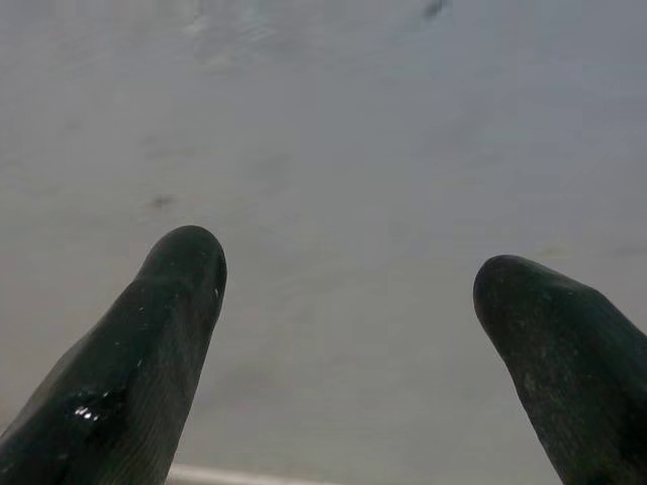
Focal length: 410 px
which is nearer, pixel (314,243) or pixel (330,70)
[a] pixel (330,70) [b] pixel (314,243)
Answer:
a
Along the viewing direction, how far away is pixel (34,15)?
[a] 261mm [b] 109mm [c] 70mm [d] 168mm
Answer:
a
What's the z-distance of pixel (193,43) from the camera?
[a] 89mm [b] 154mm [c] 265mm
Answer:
c
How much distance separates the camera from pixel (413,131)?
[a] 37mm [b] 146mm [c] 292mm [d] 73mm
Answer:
c
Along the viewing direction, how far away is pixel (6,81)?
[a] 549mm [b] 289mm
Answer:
b
